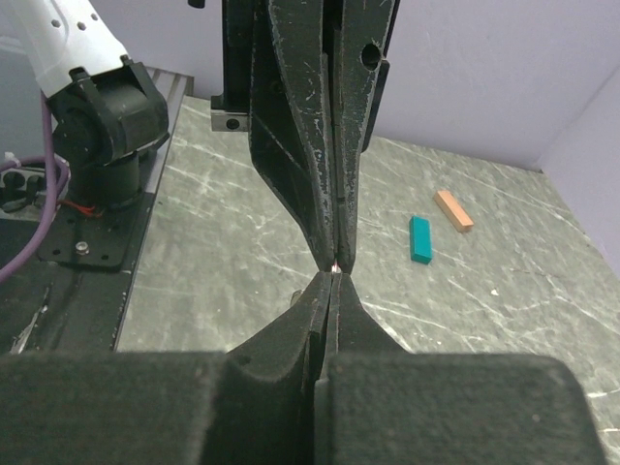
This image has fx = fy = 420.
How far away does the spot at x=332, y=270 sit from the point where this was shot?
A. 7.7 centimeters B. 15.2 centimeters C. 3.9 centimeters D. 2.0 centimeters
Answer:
B. 15.2 centimeters
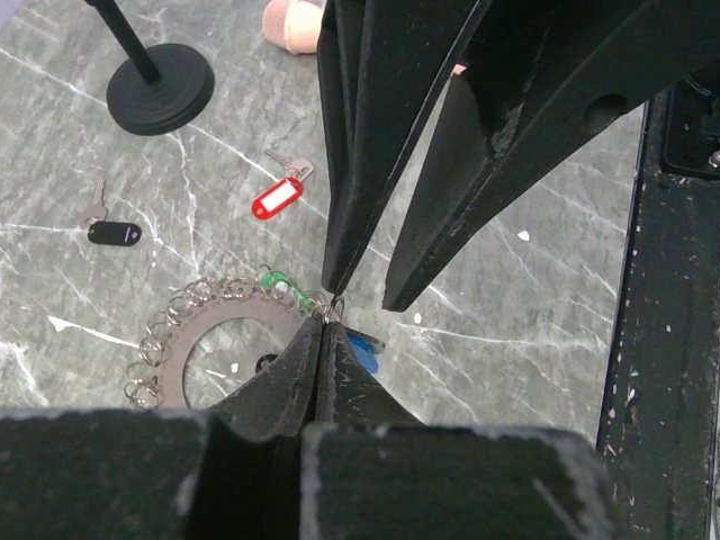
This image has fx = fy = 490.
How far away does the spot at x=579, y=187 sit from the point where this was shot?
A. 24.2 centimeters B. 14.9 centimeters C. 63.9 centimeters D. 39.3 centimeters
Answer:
D. 39.3 centimeters
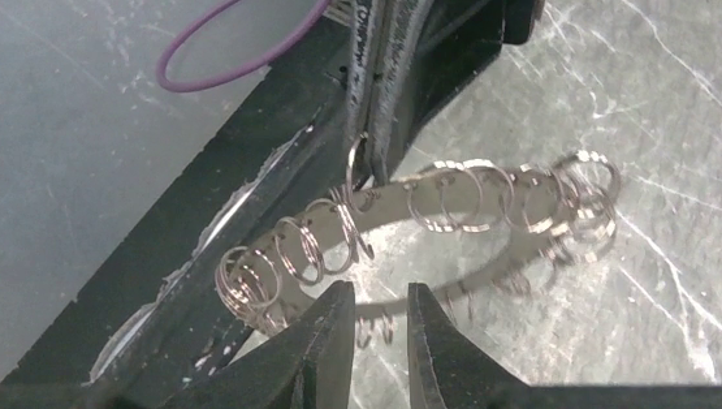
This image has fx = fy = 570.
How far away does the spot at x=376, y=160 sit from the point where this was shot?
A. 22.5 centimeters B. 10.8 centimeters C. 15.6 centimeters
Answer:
C. 15.6 centimeters
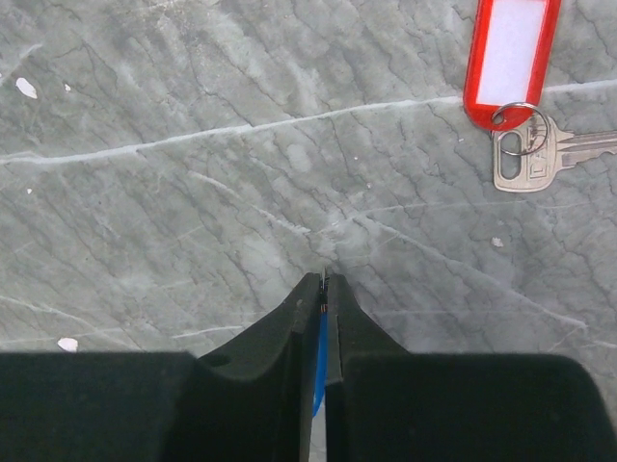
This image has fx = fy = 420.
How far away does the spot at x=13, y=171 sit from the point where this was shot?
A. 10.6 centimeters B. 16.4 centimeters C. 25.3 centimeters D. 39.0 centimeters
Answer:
B. 16.4 centimeters
